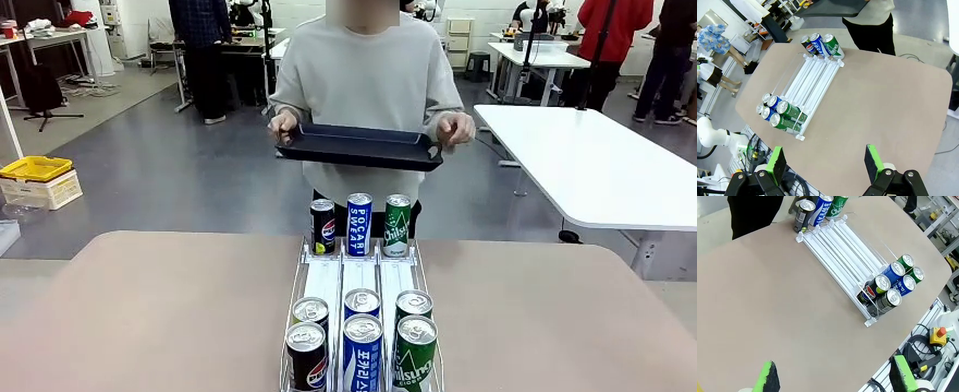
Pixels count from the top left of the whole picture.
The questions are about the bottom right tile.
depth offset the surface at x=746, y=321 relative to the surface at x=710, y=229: -105.5 centimeters
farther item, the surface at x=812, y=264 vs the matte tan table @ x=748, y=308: the surface at x=812, y=264
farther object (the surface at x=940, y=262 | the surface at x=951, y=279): the surface at x=951, y=279
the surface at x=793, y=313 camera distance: 57.9 centimeters
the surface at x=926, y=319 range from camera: 97.1 centimeters
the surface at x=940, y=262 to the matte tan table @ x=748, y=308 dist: 94.7 centimeters
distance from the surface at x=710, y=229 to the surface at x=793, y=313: 149.6 centimeters
